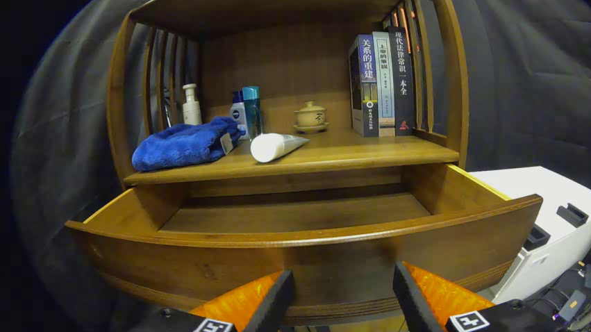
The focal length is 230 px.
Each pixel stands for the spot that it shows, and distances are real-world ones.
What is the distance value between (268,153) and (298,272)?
0.190m

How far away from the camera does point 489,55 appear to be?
67.0 cm

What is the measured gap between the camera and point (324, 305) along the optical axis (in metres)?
0.135

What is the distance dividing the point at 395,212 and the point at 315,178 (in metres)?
0.188

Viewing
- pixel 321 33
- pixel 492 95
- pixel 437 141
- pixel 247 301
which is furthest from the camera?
pixel 492 95

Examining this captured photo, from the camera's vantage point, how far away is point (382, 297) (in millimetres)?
130

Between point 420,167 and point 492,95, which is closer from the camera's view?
point 420,167

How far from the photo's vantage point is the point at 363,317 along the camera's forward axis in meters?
0.138

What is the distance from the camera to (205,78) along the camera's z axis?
60.3 cm

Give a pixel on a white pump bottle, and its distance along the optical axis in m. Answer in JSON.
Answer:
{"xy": [191, 105], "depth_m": 0.512}

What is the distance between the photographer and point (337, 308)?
0.445ft

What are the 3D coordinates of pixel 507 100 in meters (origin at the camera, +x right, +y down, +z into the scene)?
(1.000, -0.409, 0.701)

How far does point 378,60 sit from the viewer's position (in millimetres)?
372

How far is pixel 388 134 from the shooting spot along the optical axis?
41.8cm

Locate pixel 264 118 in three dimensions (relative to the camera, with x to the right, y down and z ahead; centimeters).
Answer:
(-8.9, -15.3, 62.8)

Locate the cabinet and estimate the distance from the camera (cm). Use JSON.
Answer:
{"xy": [451, 60], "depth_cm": 22.8}

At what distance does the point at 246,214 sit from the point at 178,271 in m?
0.276

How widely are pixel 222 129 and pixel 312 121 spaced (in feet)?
0.716

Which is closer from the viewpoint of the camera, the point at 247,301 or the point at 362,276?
the point at 247,301
